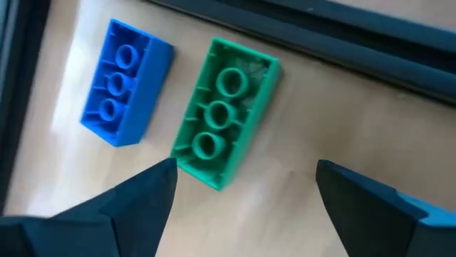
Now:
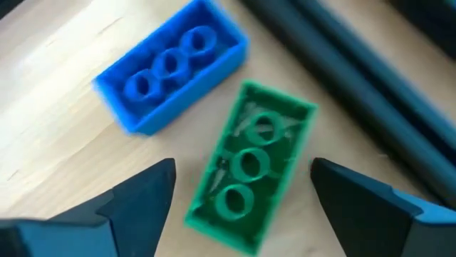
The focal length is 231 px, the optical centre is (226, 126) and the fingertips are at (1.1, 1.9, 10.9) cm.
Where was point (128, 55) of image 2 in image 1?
[91, 90]
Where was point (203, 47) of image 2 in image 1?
[130, 60]
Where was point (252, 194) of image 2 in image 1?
[222, 139]
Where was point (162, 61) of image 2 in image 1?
[112, 83]
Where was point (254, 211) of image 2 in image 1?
[223, 153]
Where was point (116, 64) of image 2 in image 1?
[87, 102]
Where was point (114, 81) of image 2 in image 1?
[95, 115]
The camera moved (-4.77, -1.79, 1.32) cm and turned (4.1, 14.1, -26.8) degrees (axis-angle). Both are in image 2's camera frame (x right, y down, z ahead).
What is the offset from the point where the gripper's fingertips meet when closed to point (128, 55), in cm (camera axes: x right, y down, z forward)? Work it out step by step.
Same point in image 1: (91, 90)
Lens distortion: small
Without the rotation = (91, 90) rotated by (-4.1, -14.1, 26.8) degrees = (41, 21)
Shift in x = 41 - 128 = -87 px
Pixels from centre = 41 - 226 = -185 px
Depth = (focal length × move right - pixels from centre × move ahead) / shift = (231 × (-4.77) - (-185) × 1.32) / (-87) = (-1101.87 - (-244.2)) / (-87) = -857.67 / (-87) = 9.9 cm
Right of the camera = (x - centre x) × depth / focal length = (128 - 226) × 9.9 / 231 = -4.2 cm
Down from the camera = (y - centre y) × depth / focal length = (55 - 126) × 9.9 / 231 = -3.0 cm
From the fingertips = (right, down, depth) - fingertips = (-4.2, -3.0, 9.9) - (1.1, 1.9, 10.9) = (-5.3, -4.9, -1.0) cm
Would closing now pinch that exact spot? no
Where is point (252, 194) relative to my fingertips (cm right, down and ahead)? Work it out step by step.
Same point in image 1: (222, 139)
Lens distortion: small
Without the rotation = (222, 139) rotated by (-4.1, -14.1, 26.8) degrees = (156, 139)
Shift in x = 156 - 252 = -96 px
Pixels from centre = 156 - 226 = -70 px
Depth = (focal length × move right - pixels from centre × move ahead) / shift = (231 × (-4.77) - (-70) × 1.32) / (-96) = (-1101.87 - (-92.4)) / (-96) = -1009.47 / (-96) = 10.5 cm
Right of the camera = (x - centre x) × depth / focal length = (252 - 226) × 10.5 / 231 = 1.2 cm
Down from the camera = (y - centre y) × depth / focal length = (194 - 126) × 10.5 / 231 = 3.1 cm
From the fingertips = (right, down, depth) - fingertips = (1.2, 3.1, 10.5) - (1.1, 1.9, 10.9) = (0.1, 1.2, -0.4) cm
Would closing now pinch that exact spot? maybe
